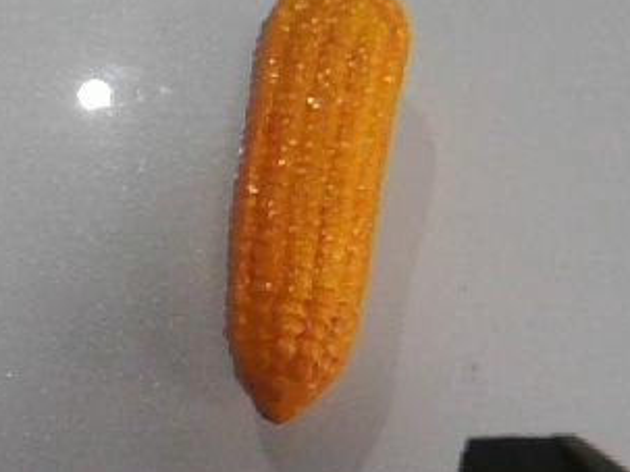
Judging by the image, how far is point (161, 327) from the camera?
12.35 inches

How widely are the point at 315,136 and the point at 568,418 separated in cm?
10.9

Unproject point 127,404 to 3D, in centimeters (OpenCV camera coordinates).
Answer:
(-5.6, 5.1, 30.4)

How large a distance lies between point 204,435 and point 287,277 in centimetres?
5.8

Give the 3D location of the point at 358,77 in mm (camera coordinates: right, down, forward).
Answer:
(12, -46, 300)

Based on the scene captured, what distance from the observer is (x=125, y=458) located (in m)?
0.298

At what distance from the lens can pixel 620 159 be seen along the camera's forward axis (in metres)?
0.338

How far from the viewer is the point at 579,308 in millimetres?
319

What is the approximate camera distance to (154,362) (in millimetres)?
309

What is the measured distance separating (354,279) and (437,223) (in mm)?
52

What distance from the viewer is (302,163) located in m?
0.290

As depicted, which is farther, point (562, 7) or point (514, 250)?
point (562, 7)

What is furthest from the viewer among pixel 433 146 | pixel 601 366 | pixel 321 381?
pixel 433 146

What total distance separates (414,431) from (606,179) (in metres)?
0.101

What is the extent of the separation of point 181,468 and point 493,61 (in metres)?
0.168

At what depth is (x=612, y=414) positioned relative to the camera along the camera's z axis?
307mm

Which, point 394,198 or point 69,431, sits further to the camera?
point 394,198

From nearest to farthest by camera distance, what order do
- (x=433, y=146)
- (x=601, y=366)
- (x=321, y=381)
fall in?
(x=321, y=381), (x=601, y=366), (x=433, y=146)

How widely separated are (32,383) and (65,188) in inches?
2.61

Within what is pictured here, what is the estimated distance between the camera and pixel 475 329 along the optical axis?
0.316 m

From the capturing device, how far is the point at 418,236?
1.072 feet

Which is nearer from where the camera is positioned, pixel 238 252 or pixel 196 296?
pixel 238 252

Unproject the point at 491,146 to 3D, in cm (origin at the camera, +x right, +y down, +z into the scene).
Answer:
(5.6, -2.9, 33.9)
